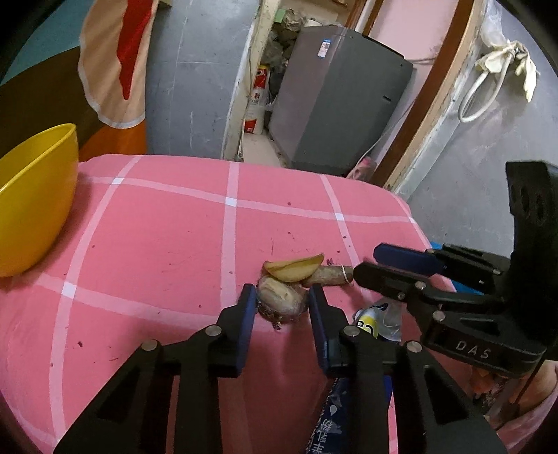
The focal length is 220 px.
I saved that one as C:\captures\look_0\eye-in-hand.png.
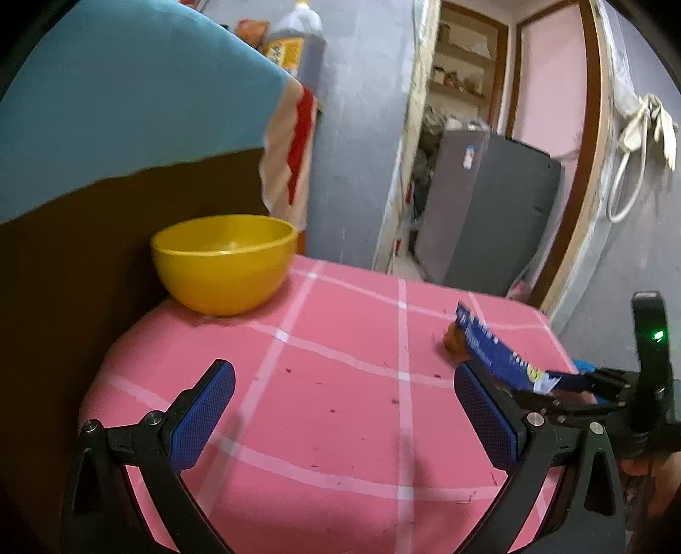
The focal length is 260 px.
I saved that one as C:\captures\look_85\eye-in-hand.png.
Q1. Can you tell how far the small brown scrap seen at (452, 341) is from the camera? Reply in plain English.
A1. The camera sees the small brown scrap seen at (452, 341) at a depth of 225 mm.

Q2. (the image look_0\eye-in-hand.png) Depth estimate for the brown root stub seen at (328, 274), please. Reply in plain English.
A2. Looking through the camera, the brown root stub seen at (328, 274) is about 146 mm away.

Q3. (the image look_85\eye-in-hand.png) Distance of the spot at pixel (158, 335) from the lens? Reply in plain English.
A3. The depth of the spot at pixel (158, 335) is 167 mm.

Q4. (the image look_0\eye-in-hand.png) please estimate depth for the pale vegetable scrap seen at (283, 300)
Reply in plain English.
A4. The camera is separated from the pale vegetable scrap seen at (283, 300) by 117 mm.

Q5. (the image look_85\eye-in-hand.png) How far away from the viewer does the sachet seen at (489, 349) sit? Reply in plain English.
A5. Measured from the camera, the sachet seen at (489, 349) is 198 mm away.

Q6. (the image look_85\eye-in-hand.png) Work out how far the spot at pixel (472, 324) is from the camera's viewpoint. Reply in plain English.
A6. In camera coordinates, the spot at pixel (472, 324) has a depth of 204 mm.

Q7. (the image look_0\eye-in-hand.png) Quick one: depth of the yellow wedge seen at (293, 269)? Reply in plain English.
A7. Relative to the camera, the yellow wedge seen at (293, 269) sits at a depth of 131 mm.

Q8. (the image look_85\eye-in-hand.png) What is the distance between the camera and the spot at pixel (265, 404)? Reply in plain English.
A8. Relative to the camera, the spot at pixel (265, 404) sits at a depth of 152 mm.

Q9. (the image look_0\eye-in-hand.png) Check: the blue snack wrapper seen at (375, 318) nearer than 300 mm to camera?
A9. Yes

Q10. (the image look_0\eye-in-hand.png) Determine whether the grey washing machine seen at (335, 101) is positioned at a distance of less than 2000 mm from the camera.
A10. Yes

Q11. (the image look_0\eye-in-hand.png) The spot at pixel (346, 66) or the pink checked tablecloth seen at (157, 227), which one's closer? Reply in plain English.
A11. When the pink checked tablecloth seen at (157, 227) and the spot at pixel (346, 66) are compared by distance to the camera, the closer is the pink checked tablecloth seen at (157, 227).

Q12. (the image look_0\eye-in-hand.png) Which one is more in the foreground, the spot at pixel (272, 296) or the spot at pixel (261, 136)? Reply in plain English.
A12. Between the spot at pixel (261, 136) and the spot at pixel (272, 296), the nearer to the camera turns out to be the spot at pixel (272, 296).

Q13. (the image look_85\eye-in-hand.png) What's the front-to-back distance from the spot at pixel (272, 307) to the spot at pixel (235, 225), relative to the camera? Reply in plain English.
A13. Relative to the spot at pixel (272, 307), the spot at pixel (235, 225) is further back by 42 mm.

